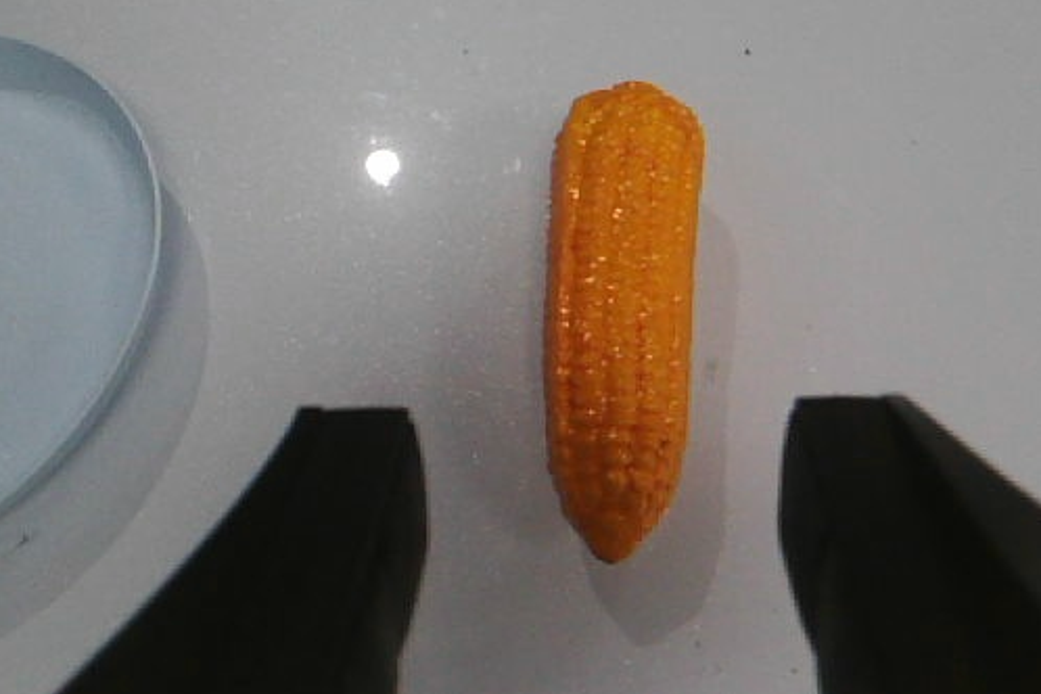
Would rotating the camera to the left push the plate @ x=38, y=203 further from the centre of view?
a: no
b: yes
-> a
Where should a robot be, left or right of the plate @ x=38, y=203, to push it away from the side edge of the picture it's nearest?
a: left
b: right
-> a
